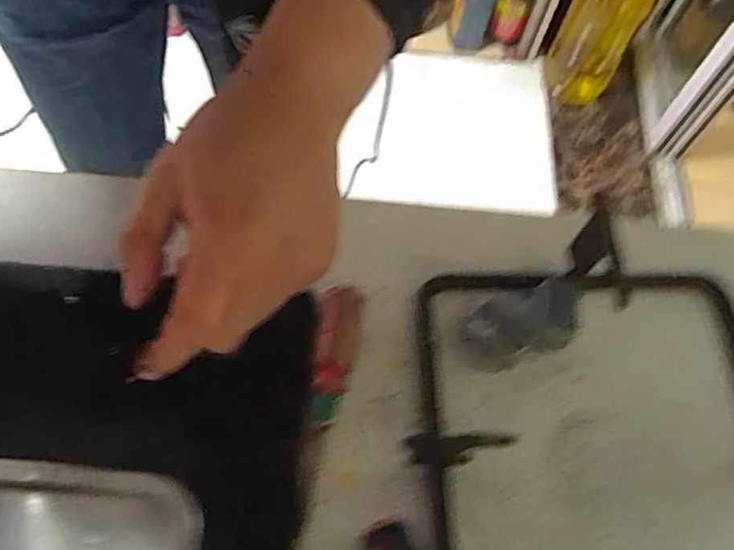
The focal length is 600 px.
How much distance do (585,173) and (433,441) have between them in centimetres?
124.2

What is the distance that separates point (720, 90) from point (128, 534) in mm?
1375

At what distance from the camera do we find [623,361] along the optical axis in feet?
1.217

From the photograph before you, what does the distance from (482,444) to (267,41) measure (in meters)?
0.213

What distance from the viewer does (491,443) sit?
29.2 cm

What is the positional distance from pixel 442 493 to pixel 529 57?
1.425 meters

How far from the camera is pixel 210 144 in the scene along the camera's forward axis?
0.856ft

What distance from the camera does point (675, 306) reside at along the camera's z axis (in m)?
0.394

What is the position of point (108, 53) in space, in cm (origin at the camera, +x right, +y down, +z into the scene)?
(-23.6, -19.7, 56.5)

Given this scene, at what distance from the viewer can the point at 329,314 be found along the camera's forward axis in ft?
1.151

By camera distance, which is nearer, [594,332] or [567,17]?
[594,332]

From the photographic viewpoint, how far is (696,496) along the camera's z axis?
33.4cm

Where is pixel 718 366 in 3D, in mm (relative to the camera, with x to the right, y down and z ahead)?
(214, 59, 377)

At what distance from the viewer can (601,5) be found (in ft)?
4.644

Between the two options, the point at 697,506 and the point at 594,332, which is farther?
the point at 594,332

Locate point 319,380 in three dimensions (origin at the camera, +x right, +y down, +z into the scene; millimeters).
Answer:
(-27, 61, 336)

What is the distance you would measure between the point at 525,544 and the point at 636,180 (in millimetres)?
1303

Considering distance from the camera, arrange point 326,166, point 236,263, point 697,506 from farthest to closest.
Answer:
point 697,506
point 326,166
point 236,263

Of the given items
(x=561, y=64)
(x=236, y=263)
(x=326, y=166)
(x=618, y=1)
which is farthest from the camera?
(x=561, y=64)

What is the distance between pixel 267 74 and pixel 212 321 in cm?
11.0

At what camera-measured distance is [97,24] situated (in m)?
0.524

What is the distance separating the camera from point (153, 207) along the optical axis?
10.15 inches
